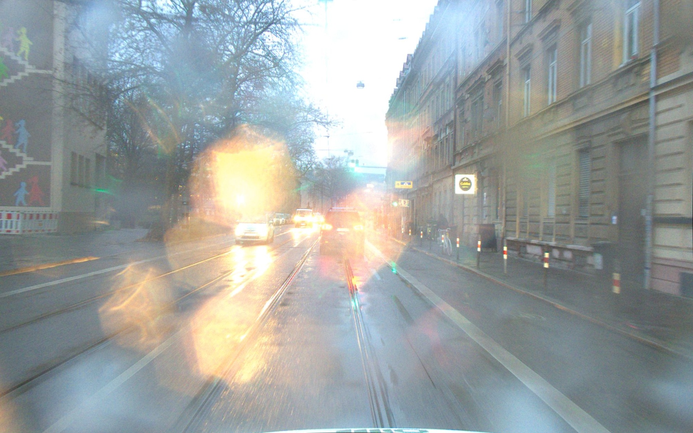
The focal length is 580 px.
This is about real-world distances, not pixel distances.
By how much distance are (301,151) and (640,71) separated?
51.2 meters

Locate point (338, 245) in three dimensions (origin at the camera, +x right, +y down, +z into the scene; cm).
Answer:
(-52, 120, 2291)

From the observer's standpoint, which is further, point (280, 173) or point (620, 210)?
point (280, 173)

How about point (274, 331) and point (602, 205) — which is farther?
point (602, 205)

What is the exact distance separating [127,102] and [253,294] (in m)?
12.8

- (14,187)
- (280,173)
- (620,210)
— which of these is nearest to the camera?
(620,210)

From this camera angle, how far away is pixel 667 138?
1255 centimetres

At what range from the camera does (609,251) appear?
14.5 m

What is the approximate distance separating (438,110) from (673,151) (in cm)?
3273

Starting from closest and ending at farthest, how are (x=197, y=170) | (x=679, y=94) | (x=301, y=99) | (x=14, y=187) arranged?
(x=679, y=94) < (x=14, y=187) < (x=301, y=99) < (x=197, y=170)

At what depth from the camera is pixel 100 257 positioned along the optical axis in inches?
734

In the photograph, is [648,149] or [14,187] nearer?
[648,149]

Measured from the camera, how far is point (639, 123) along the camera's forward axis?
13.8 meters

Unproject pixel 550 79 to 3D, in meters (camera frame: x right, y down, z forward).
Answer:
(6.77, -4.36, 19.90)

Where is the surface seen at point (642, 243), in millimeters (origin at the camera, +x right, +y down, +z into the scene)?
(7035, 693, 14140)

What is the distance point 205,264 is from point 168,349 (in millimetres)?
10818

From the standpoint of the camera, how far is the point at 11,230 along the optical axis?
25.5 metres

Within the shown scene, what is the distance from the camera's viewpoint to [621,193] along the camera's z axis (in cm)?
1501

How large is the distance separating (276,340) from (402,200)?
44.1 m

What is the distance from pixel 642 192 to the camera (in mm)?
14006

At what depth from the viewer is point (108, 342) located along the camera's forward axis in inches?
264

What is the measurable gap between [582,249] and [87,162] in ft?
94.5

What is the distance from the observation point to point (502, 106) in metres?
25.2
